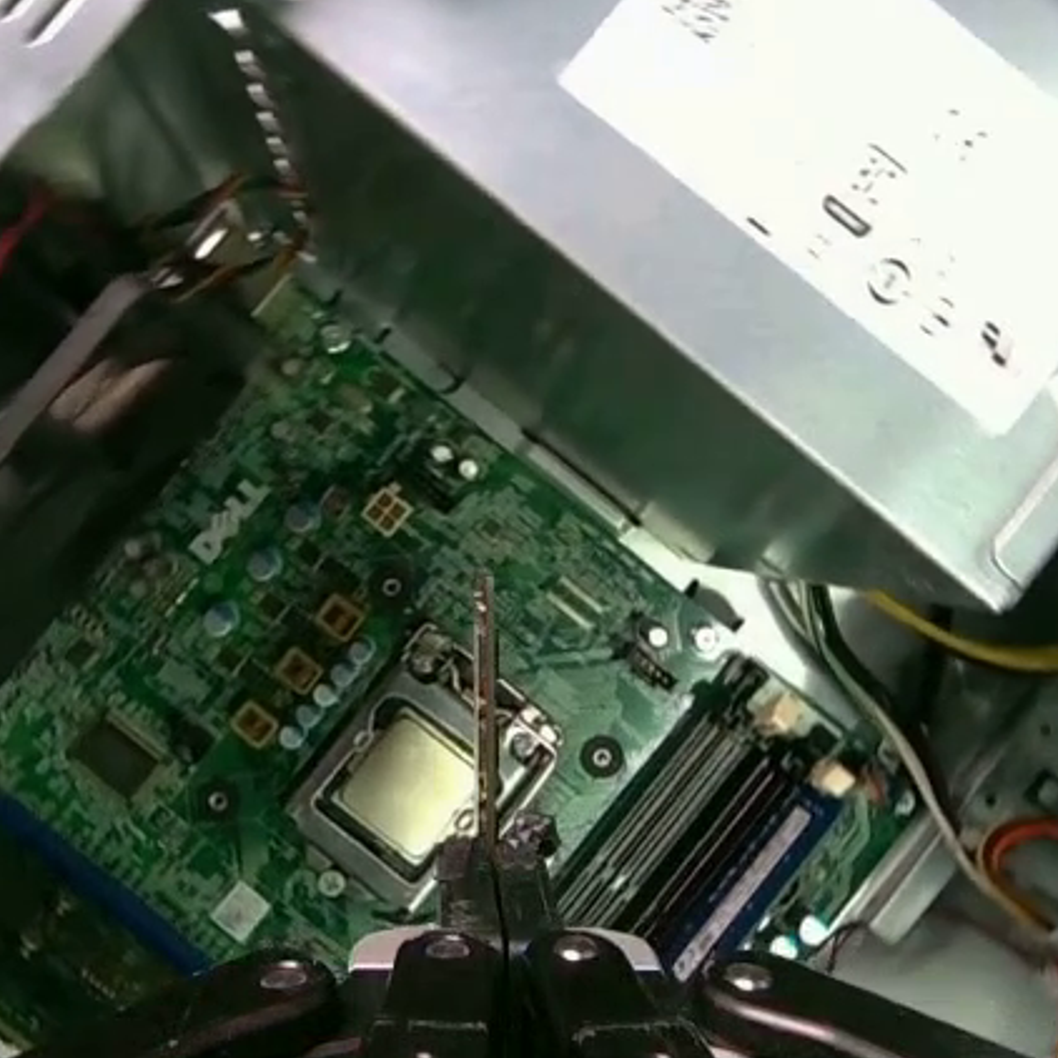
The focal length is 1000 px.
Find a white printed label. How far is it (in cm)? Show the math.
Position in the image: (775, 66)
Edges: (780, 259), (965, 28)
Apparent span = √((965 − 780)² + (259 − 28)²) = 296 px
Real span ≈ 4.3 cm
Distance from the camera = focal length × real span ÷ apparent span = 1000 × 4.3 ÷ 296 = 14.5 cm
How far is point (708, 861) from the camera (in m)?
0.266
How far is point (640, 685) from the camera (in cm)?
27.7
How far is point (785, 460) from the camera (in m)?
0.144
